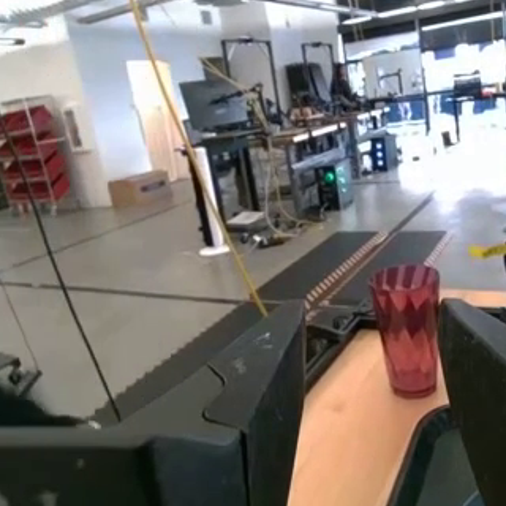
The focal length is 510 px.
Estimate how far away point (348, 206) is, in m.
5.199
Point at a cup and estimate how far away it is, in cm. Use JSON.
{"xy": [405, 285], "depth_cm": 67.9}
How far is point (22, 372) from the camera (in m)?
2.566
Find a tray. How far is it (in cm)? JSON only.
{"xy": [434, 495], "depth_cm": 50.8}
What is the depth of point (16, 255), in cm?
491.9
